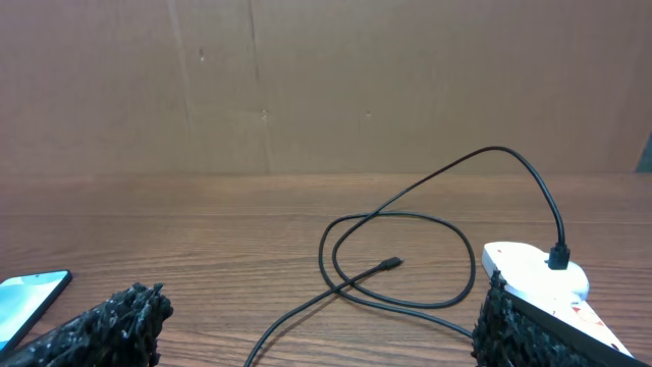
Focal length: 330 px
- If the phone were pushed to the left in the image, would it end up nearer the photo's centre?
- no
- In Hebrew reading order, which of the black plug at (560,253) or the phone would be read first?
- the black plug
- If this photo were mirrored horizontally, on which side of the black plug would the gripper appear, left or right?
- right
